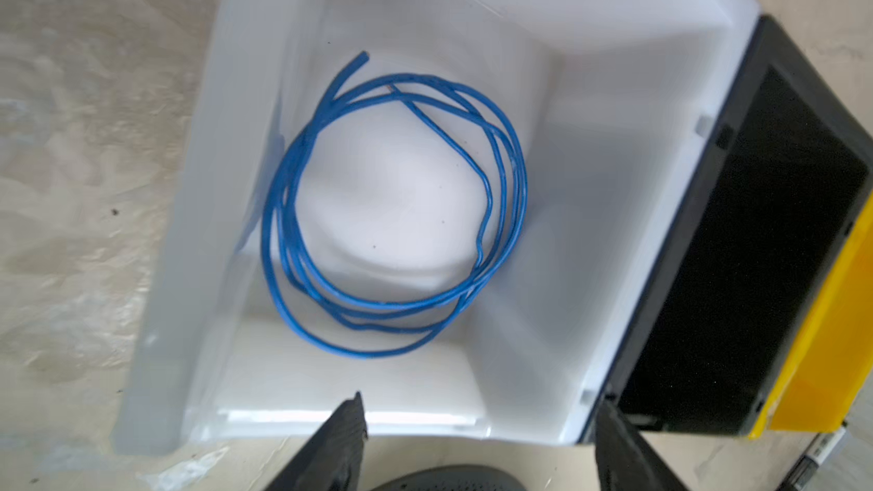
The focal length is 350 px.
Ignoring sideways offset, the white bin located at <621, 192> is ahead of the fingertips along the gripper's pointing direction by two inches.
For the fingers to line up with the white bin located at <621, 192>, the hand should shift two inches right.
